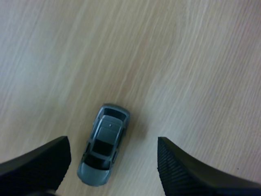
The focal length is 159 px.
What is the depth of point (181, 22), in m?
0.139
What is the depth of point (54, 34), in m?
0.125
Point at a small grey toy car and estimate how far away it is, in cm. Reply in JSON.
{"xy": [103, 144], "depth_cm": 12.1}
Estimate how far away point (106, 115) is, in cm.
12.3
